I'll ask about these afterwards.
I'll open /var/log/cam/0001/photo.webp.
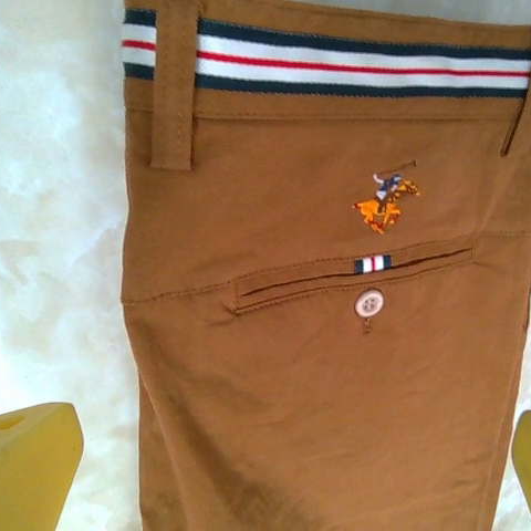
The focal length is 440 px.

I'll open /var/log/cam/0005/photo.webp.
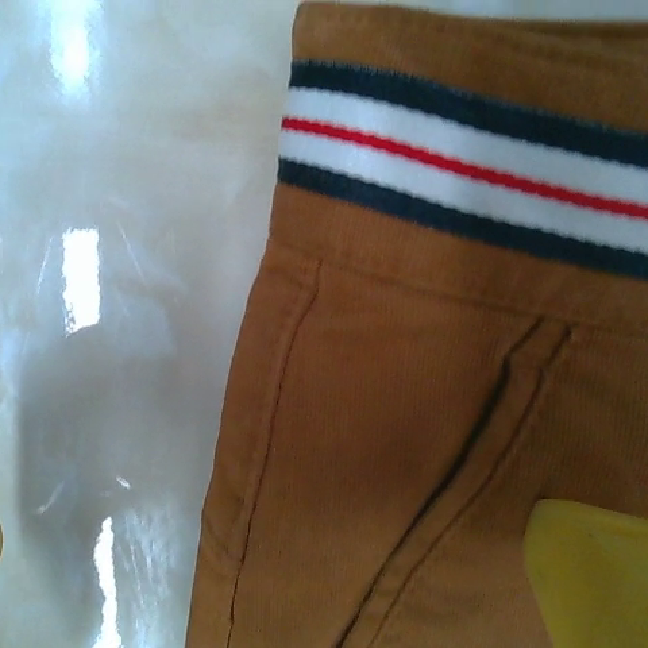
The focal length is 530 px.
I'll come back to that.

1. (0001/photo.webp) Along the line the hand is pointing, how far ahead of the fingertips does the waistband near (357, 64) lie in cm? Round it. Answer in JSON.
{"answer_cm": 11}
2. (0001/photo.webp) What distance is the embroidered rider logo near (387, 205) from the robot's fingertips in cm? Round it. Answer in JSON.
{"answer_cm": 13}
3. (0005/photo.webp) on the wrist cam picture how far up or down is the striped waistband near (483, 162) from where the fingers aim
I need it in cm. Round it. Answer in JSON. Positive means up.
{"up_cm": 6}
